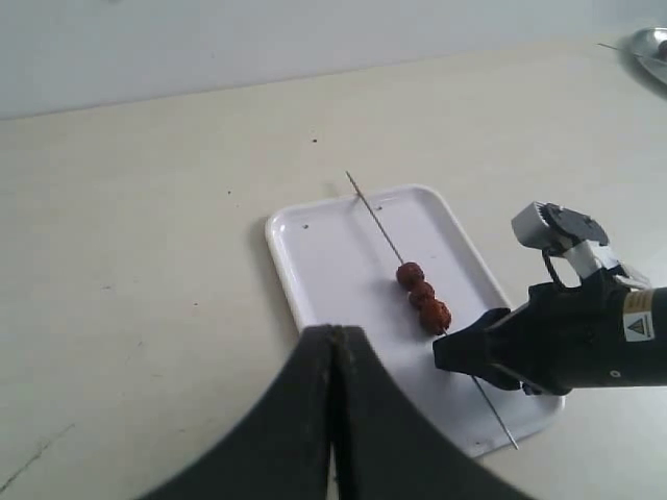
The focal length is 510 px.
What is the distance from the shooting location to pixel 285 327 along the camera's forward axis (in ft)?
1.42

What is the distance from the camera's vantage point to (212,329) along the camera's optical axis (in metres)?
0.42

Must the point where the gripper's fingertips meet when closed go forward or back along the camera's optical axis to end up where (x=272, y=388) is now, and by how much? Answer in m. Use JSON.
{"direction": "back", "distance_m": 0.032}

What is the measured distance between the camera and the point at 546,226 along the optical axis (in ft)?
1.04

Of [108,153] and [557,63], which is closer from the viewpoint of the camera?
[108,153]

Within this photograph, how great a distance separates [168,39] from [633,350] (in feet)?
1.61

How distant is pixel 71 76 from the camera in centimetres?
52.3

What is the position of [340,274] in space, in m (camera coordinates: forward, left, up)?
(0.473, -0.008, -0.044)

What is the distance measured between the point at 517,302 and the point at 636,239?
0.598 ft

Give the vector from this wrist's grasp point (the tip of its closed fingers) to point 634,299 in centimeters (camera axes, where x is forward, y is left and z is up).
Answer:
(16.4, -16.4, -0.8)

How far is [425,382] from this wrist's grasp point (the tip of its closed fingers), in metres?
0.33

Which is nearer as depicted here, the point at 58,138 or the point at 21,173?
the point at 21,173

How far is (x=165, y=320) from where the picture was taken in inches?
16.57

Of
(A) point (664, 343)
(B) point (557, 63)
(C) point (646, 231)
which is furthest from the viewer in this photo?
(B) point (557, 63)

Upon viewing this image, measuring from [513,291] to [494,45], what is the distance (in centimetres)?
41.9

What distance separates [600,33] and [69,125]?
0.79 metres

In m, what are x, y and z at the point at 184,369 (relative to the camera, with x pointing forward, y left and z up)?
(0.398, 0.113, -0.110)

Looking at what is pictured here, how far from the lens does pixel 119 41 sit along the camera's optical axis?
513 mm

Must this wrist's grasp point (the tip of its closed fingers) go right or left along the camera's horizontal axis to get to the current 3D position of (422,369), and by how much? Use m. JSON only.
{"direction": "right", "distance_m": 0.074}

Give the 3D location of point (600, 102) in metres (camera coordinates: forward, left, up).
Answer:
(0.719, -0.373, 0.173)

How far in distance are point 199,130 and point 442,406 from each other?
374 millimetres

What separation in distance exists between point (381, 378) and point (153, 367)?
1.138 feet

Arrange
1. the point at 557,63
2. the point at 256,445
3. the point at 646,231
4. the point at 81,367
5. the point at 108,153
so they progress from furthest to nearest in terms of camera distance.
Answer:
the point at 557,63, the point at 646,231, the point at 108,153, the point at 81,367, the point at 256,445

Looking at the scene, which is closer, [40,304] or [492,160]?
[40,304]

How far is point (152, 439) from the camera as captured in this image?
1.197 ft

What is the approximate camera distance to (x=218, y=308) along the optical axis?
43.4 cm

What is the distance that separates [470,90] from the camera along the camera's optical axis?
0.69 metres
